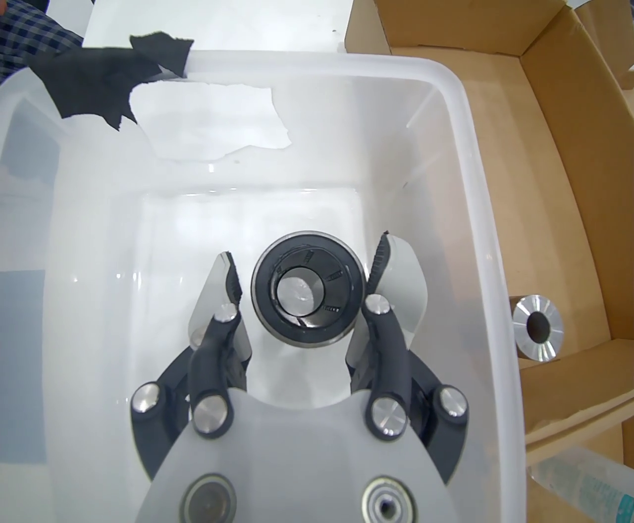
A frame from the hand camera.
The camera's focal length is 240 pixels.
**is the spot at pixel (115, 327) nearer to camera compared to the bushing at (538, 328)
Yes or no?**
no

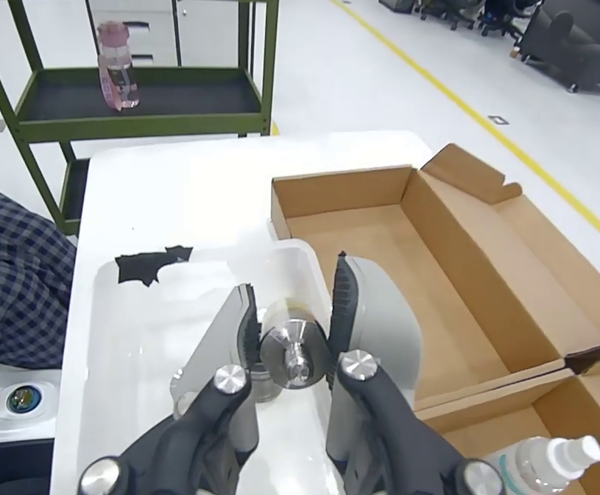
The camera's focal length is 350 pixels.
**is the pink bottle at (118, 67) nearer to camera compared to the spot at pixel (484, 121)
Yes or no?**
yes

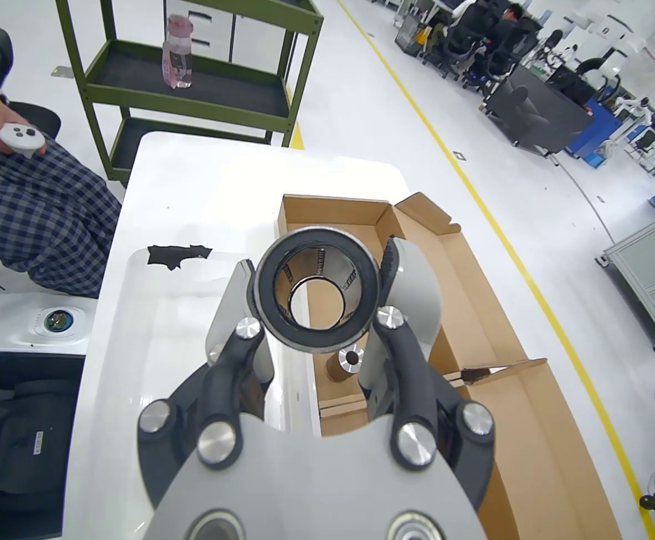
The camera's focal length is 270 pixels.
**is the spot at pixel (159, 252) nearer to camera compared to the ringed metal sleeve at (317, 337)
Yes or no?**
no

